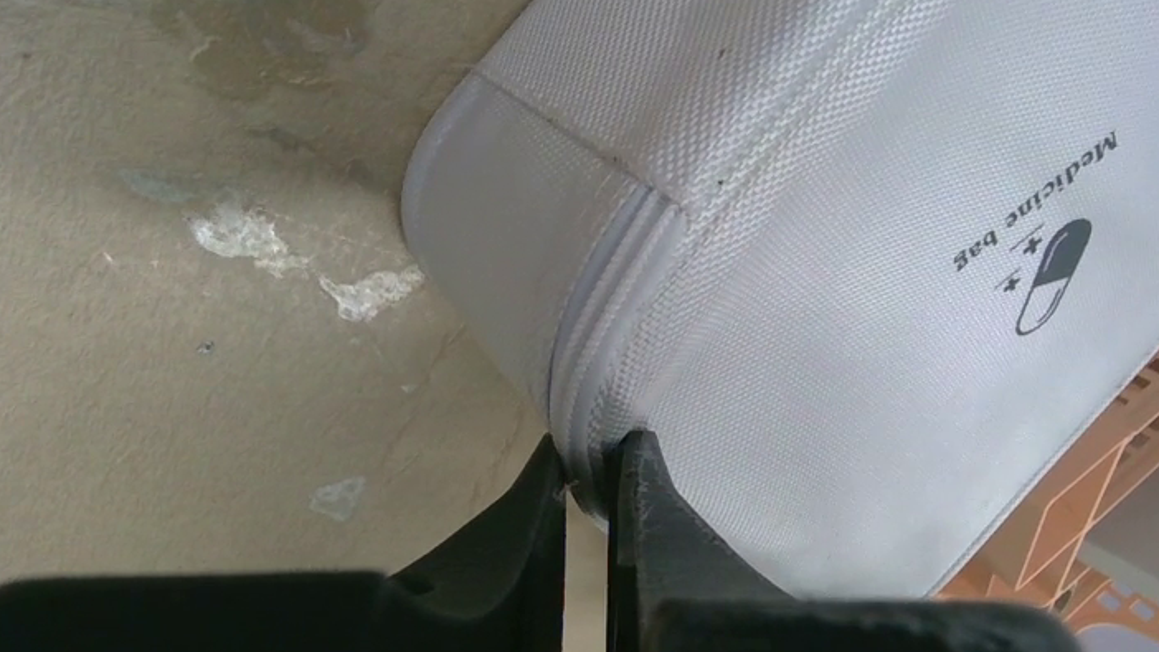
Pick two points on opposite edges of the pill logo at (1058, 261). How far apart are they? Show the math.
Physical size ≈ 3.4 cm
Edge pixels: (1026, 334), (1079, 218)
Size in pixels = √((1079 − 1026)² + (334 − 218)²) = 128 px
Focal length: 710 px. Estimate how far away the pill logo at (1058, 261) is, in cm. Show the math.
Distance = focal length × physical size / size in pixels = 710 × 3.4 / 128 = 18.9 cm
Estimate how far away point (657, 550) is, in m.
0.085
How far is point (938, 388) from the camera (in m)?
0.187
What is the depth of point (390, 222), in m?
0.181
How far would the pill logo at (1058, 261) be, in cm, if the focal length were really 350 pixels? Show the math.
Distance = focal length × physical size / size in pixels = 350 × 3.4 / 128 = 9.3 cm
